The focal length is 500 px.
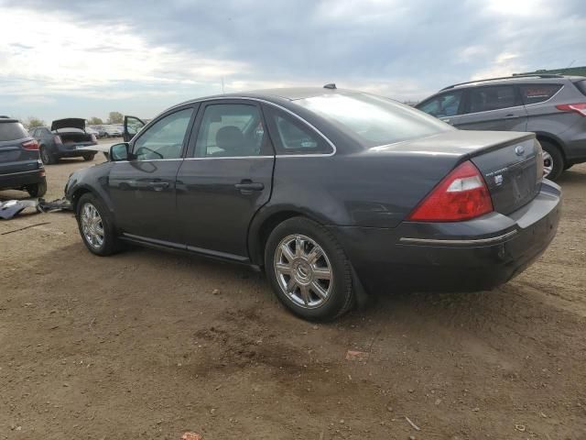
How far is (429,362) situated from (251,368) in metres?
1.03

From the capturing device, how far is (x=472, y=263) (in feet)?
8.77

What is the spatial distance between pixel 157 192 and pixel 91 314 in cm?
116

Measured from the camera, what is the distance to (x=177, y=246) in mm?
4297

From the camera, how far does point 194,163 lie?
4.02 m

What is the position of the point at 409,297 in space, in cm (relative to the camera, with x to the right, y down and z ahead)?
(86, 57, 367)

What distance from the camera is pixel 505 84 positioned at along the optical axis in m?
7.89

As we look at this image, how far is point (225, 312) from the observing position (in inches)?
146

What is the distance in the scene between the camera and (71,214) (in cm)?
771

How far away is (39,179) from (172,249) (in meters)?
6.16

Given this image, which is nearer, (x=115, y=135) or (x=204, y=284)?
(x=204, y=284)

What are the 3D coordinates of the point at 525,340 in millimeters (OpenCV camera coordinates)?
(1403, 728, 3000)

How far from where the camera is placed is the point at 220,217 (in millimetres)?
3781

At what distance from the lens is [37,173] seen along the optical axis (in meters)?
9.12

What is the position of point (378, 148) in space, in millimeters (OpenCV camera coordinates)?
(529, -439, 3068)

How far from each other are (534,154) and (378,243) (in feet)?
4.41

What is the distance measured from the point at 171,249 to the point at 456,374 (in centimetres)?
264

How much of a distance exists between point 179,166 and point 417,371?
2506mm

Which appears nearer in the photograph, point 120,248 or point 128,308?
point 128,308

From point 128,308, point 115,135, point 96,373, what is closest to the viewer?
point 96,373

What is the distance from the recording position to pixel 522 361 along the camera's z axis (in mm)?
2793

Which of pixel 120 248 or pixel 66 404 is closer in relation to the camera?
pixel 66 404

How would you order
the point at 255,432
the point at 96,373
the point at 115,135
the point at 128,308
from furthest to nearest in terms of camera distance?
the point at 115,135 → the point at 128,308 → the point at 96,373 → the point at 255,432
